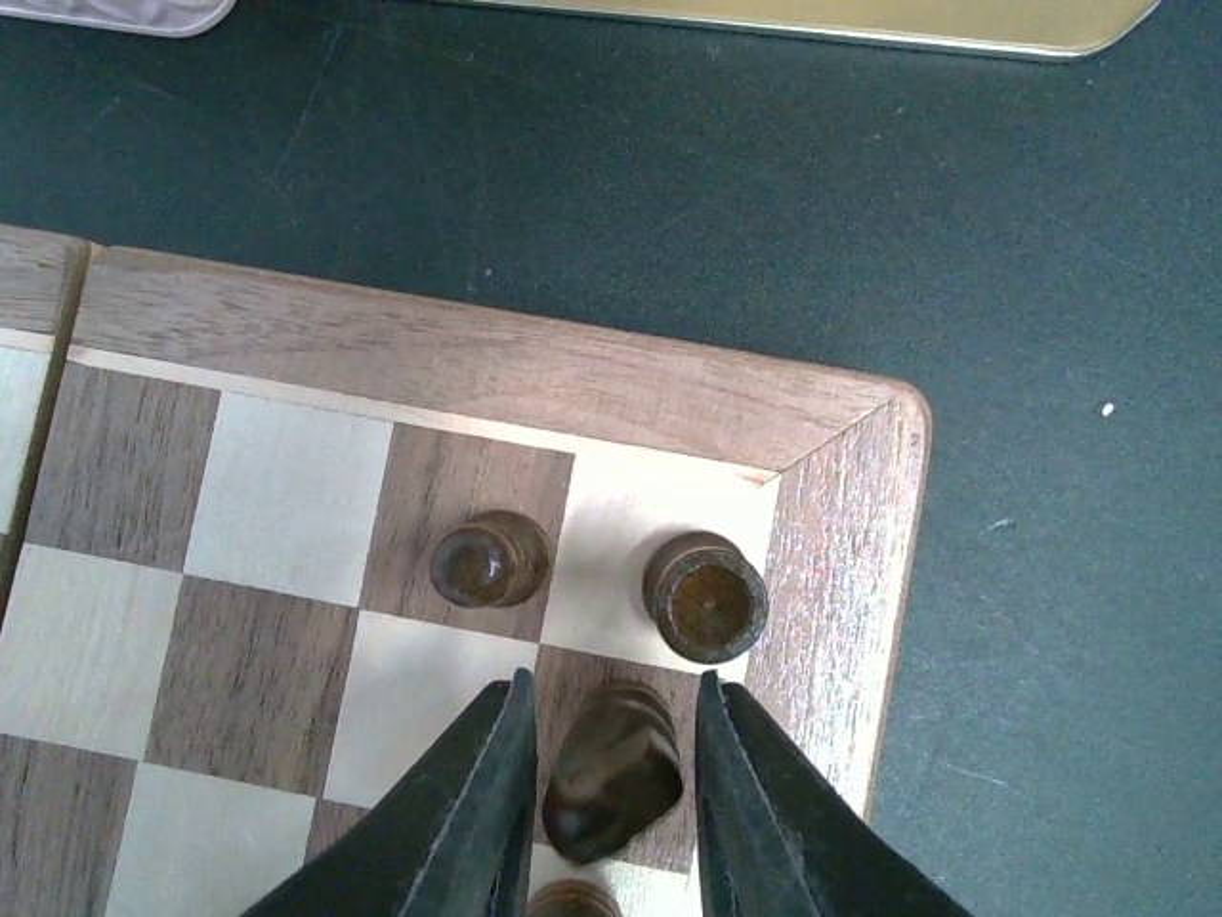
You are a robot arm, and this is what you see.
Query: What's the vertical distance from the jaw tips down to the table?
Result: 4.7 cm
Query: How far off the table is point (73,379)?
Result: 2.5 cm
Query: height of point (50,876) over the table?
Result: 2.5 cm
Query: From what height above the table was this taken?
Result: 14.4 cm
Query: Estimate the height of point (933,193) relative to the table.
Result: 0.0 cm
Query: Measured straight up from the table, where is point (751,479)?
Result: 2.4 cm
